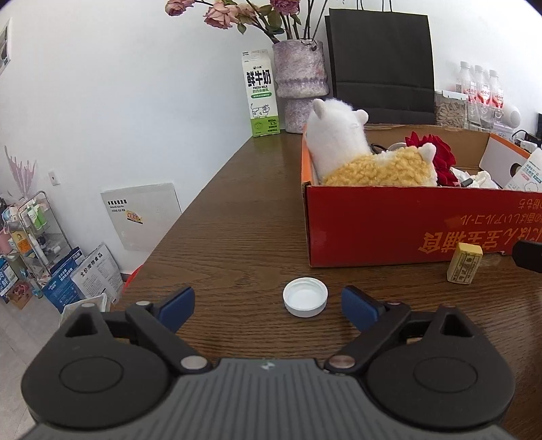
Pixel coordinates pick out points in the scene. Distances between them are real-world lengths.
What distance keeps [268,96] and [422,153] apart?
0.52 metres

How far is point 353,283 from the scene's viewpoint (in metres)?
0.18

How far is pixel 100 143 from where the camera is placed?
2.730ft

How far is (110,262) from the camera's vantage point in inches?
46.49

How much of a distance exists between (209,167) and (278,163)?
17.94 inches

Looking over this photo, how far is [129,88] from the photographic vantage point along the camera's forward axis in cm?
69.5

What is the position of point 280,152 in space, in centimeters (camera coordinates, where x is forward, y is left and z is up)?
(48.2, -2.2, 14.5)

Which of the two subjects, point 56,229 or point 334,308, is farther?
point 56,229

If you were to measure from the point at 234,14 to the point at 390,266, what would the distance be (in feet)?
1.77

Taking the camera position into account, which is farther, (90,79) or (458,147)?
(90,79)

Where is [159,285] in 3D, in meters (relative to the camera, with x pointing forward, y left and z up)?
(0.203, 0.096, -0.052)

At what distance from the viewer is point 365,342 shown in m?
0.07

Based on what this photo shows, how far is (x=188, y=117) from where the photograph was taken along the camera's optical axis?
734 millimetres

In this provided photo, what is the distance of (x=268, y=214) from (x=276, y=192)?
5.5 centimetres

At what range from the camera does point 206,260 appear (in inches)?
8.87

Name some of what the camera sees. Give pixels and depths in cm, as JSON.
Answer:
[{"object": "white bottle cap", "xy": [305, 297], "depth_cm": 16.2}, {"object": "red cardboard box", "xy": [390, 227], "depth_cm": 16.0}, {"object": "wooden table", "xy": [237, 217], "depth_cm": 28.5}, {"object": "small yellow block", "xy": [465, 262], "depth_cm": 14.3}]

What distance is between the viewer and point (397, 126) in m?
0.32

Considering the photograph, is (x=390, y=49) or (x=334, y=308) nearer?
(x=334, y=308)
